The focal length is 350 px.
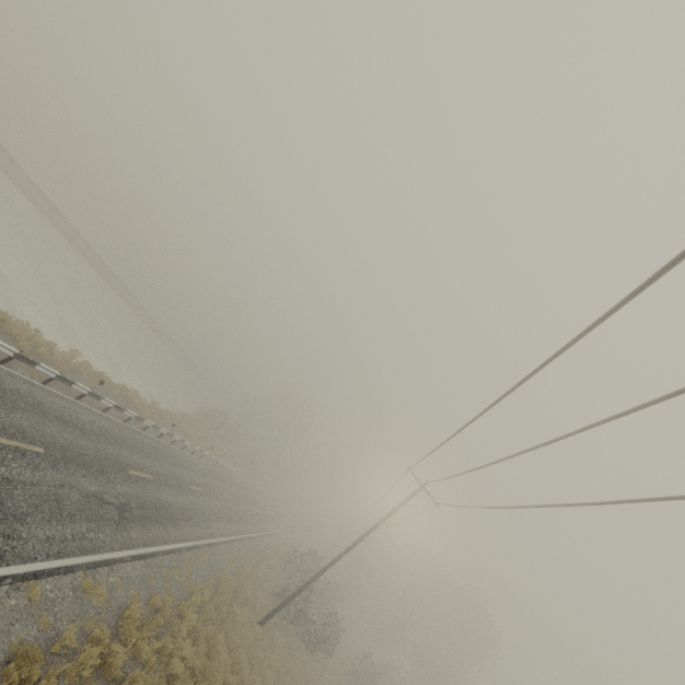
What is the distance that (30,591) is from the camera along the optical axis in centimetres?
796

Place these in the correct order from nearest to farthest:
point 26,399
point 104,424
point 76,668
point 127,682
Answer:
point 76,668 → point 127,682 → point 26,399 → point 104,424

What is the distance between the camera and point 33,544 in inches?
341

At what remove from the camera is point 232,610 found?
54.5 feet

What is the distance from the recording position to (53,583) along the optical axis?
8.70 metres

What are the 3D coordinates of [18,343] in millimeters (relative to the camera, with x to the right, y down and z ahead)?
(-13280, 39, 14337)

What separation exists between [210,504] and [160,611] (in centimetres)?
1231

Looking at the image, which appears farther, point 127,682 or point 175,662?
point 175,662

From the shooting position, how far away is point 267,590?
77.2ft

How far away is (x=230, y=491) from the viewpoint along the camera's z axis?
105 feet

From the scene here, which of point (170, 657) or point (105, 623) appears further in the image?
point (170, 657)

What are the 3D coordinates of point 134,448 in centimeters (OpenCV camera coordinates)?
(-1070, 543, 1798)

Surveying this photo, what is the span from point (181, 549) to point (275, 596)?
36.1 feet

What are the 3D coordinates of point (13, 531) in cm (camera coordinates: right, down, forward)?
(-782, 449, 836)

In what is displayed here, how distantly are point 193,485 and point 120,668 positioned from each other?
14586 millimetres

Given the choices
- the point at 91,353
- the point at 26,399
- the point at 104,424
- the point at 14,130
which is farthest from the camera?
the point at 14,130

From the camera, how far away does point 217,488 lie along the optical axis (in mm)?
28251

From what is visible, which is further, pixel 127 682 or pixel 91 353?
pixel 91 353

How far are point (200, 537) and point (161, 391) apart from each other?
68.0 feet

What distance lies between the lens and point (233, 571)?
20816 millimetres
